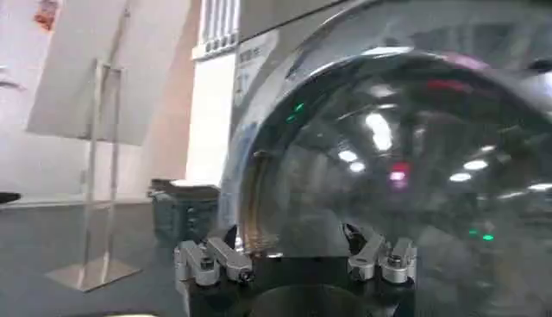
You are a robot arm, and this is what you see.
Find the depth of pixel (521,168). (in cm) 22.4
